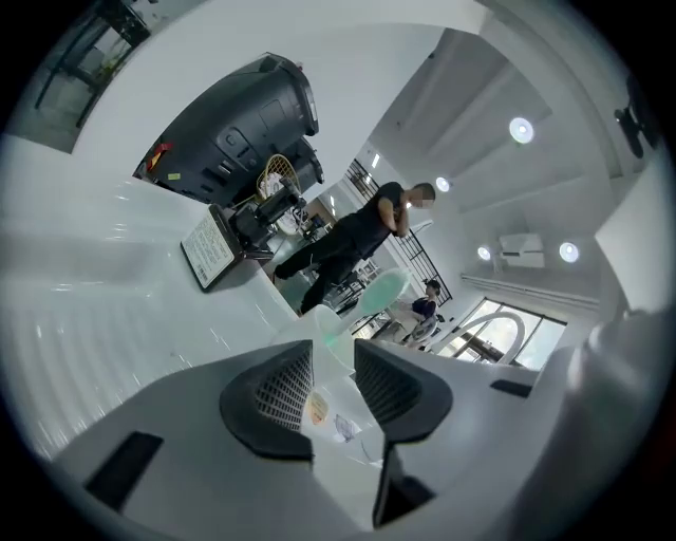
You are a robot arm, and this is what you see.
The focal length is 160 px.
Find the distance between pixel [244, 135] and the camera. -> 62.8 centimetres.
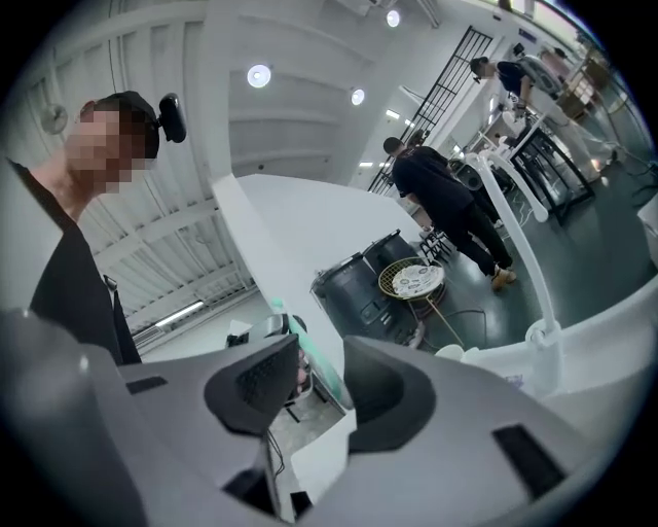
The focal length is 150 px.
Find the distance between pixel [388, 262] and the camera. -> 170.2 centimetres.
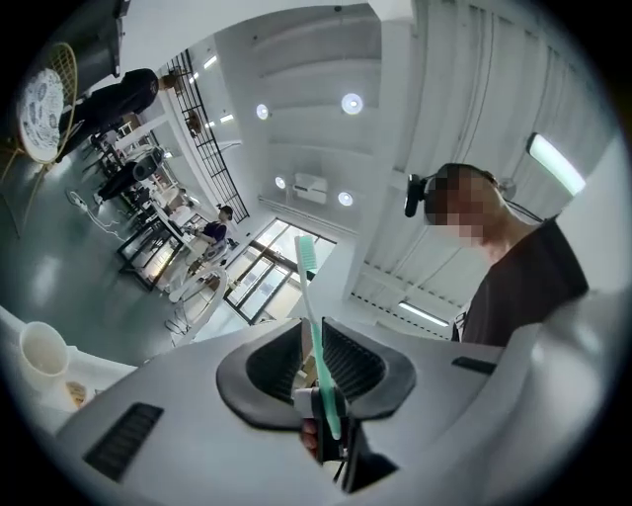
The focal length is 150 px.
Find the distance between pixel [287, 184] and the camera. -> 608.9 centimetres.
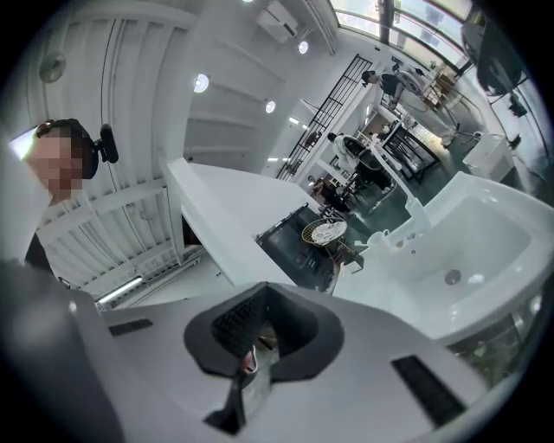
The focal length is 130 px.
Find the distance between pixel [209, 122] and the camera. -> 423.1 centimetres.
